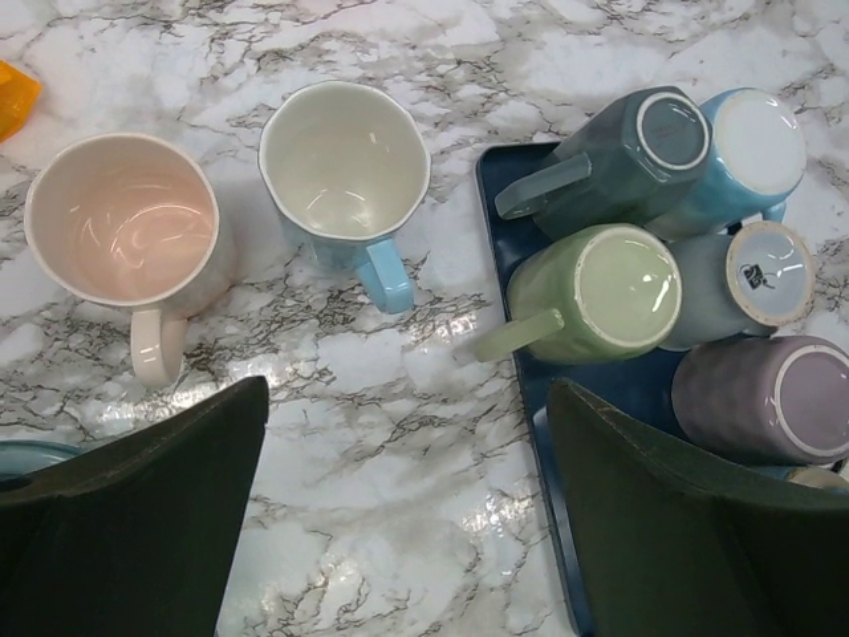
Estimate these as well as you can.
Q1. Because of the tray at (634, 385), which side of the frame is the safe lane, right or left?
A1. left

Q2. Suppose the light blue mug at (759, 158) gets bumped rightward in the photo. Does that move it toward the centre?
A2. no

